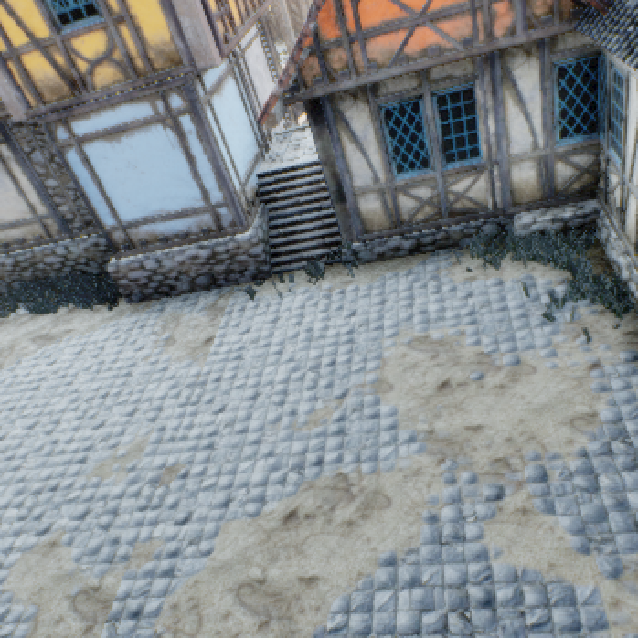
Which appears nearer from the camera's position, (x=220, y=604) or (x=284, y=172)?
(x=220, y=604)

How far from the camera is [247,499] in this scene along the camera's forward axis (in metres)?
7.58

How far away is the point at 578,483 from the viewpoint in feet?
21.2

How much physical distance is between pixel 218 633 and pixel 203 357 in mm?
5172

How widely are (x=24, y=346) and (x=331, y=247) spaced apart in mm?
6976

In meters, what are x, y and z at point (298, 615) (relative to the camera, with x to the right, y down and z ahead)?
(-0.22, 3.20, 6.12)

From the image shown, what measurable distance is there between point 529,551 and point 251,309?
271 inches

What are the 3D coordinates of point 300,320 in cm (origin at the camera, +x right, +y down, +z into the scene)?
(-33, 6, 1056)

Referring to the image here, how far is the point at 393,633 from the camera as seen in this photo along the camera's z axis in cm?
569

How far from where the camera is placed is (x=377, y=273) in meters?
11.1

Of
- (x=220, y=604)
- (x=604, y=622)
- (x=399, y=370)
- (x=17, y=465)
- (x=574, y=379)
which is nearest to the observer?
(x=604, y=622)

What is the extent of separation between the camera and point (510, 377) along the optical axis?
8.04 metres

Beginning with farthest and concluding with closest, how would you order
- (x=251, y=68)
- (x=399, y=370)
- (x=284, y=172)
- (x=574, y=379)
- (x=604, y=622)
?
1. (x=251, y=68)
2. (x=284, y=172)
3. (x=399, y=370)
4. (x=574, y=379)
5. (x=604, y=622)

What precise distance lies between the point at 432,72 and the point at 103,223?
22.9 feet

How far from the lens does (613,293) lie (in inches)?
344

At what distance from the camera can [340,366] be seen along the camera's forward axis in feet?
30.3

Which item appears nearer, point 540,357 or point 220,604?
point 220,604

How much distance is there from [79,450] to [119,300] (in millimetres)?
4607

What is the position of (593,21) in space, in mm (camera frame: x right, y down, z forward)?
(3596, -3882, 7887)

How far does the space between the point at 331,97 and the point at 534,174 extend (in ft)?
12.2

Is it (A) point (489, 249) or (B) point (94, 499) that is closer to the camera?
(B) point (94, 499)

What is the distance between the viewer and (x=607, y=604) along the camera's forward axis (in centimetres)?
537

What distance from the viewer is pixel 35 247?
47.2 feet
